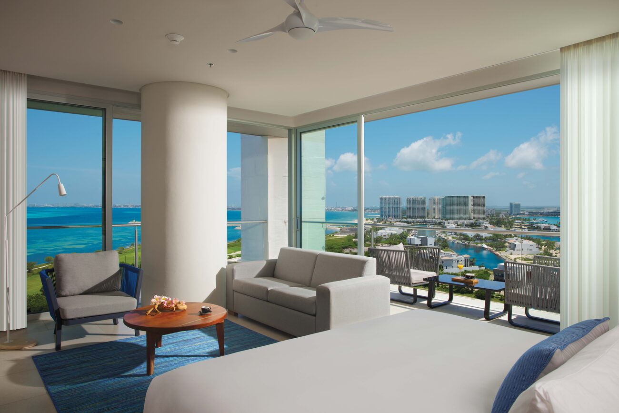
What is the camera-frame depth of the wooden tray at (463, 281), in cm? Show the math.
Edge pixels: (451, 278), (478, 282)
Real span across the view ~ 35.4 cm
Apparent span = sqrt((478 - 451)**2 + (282 - 278)**2) = 27 px
Focal length ~ 410 px
Depth = focal length * real span / apparent span = 410 * 35.4 / 27 = 537.6 cm
